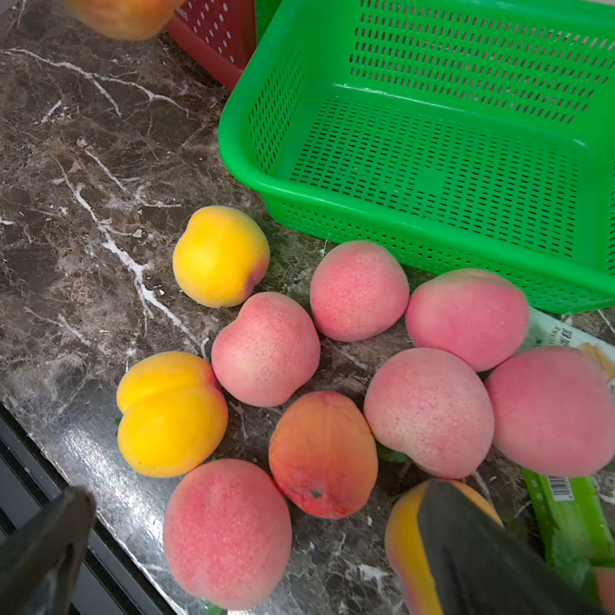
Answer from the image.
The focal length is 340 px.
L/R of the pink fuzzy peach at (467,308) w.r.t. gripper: right
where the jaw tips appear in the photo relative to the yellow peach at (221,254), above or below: below
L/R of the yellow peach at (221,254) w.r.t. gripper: left
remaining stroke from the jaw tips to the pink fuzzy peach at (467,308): 15 cm
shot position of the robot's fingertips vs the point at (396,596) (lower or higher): higher
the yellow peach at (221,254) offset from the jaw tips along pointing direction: 19 cm
